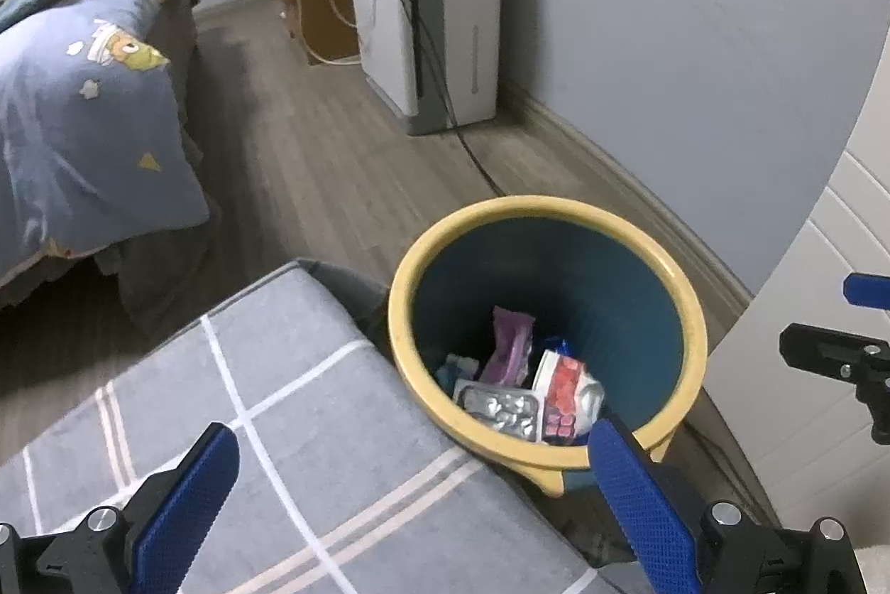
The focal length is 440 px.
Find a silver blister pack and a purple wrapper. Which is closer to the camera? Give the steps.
Silver blister pack: pixel (501, 406), depth ~ 43.0 cm
Purple wrapper: pixel (512, 342), depth ~ 47.4 cm
Depths: 43.0 < 47.4
Closer to the camera: silver blister pack
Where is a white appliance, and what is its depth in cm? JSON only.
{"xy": [444, 18], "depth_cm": 76.6}
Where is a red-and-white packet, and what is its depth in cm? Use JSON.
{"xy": [565, 395], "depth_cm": 43.7}
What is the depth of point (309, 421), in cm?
31.2
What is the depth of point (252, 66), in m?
1.410
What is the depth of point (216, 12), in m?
2.240
